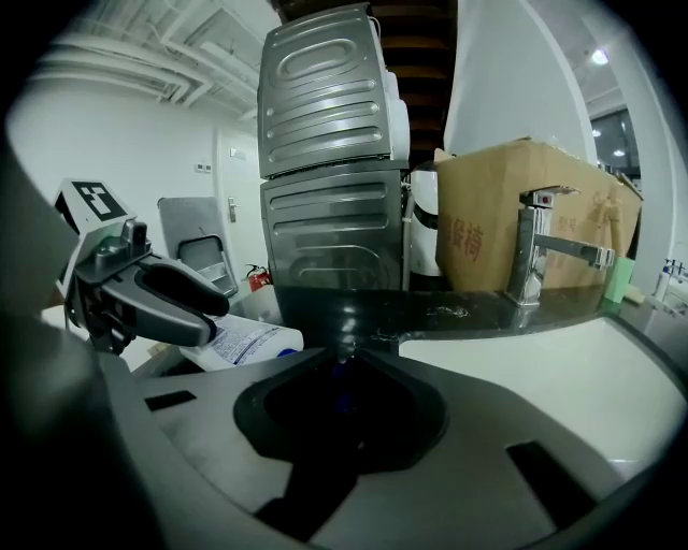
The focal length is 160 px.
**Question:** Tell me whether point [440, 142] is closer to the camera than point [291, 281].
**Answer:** No

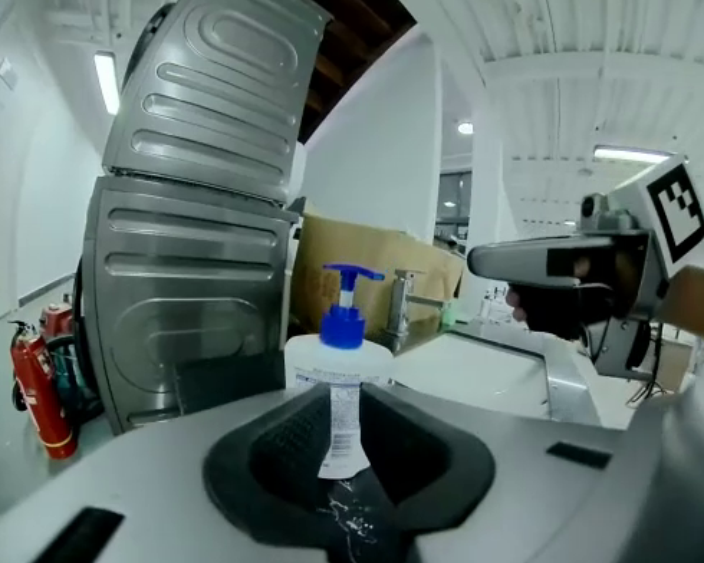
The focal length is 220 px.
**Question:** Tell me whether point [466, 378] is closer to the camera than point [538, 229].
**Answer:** Yes

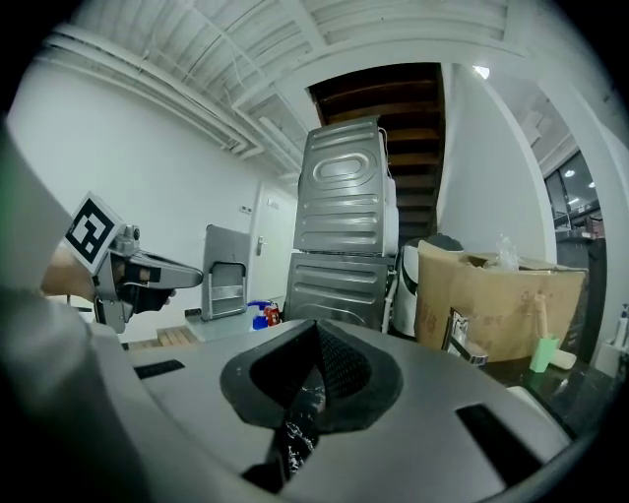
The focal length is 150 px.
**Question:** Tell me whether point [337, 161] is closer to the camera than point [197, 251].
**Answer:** Yes

